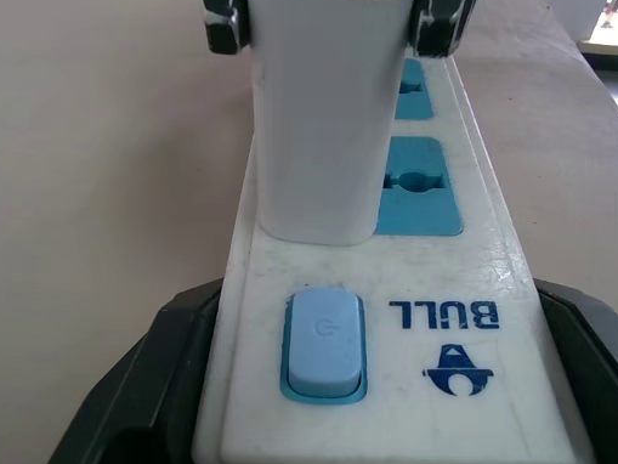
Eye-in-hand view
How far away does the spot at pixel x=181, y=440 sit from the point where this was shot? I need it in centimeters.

6.4 centimeters

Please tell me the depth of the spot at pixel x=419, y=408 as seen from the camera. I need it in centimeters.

6.9 centimeters

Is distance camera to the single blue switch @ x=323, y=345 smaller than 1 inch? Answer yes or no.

no

